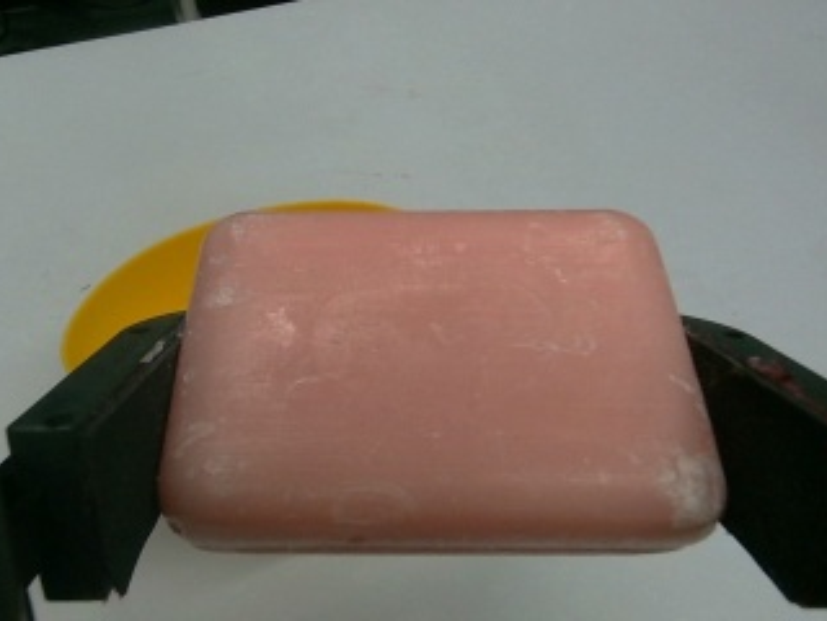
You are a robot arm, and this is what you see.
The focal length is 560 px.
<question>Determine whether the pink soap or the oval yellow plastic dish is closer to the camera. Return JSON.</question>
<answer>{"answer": "pink soap"}</answer>
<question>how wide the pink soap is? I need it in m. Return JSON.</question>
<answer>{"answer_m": 0.050}</answer>
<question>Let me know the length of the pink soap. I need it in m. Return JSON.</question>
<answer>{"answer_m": 0.072}</answer>
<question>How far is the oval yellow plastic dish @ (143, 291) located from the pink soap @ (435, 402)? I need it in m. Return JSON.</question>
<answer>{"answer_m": 0.140}</answer>
